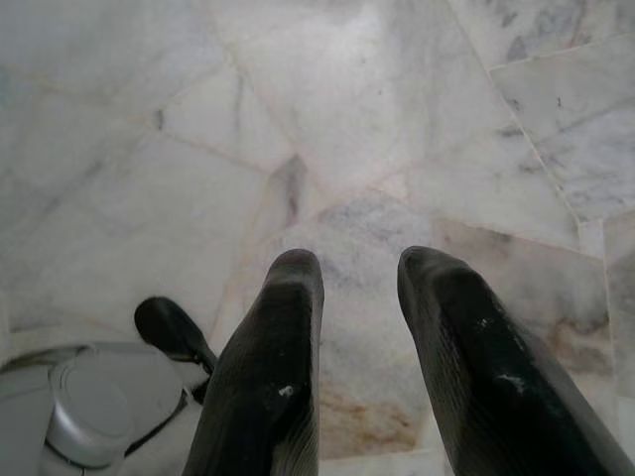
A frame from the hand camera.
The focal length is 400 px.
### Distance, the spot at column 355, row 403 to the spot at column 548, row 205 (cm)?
It comes to 47.7 centimeters.

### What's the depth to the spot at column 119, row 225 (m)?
Maybe 0.629 meters.

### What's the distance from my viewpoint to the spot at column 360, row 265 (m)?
Estimated at 0.660 meters.

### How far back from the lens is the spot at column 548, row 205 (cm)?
I'd say 70.4 centimeters.

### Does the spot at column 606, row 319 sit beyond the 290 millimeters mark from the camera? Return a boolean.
true

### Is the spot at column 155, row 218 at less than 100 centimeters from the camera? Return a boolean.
true

